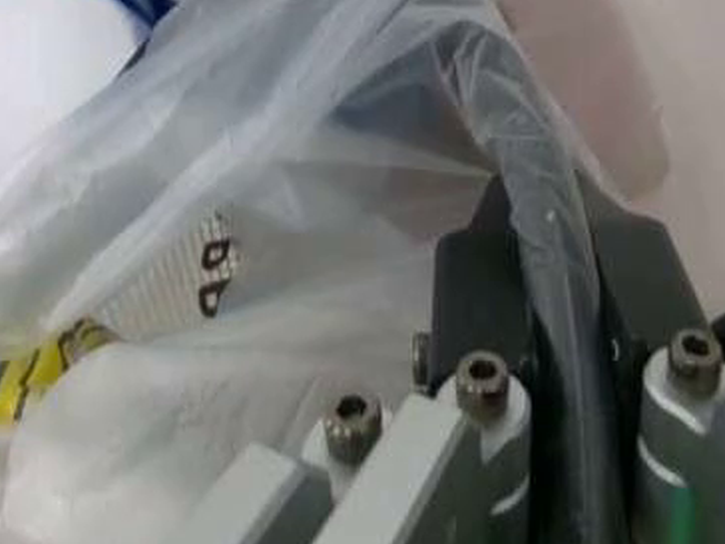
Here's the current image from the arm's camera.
range to the point at (112, 309)	0.173 m
camera depth of the point at (10, 96)	0.424 m
estimated depth of the point at (66, 94)	0.416 m
closer to viewer the point at (100, 363) vs the point at (676, 202)	the point at (100, 363)
the point at (58, 523) camera range	0.161 m
camera range to the point at (14, 218)	0.171 m
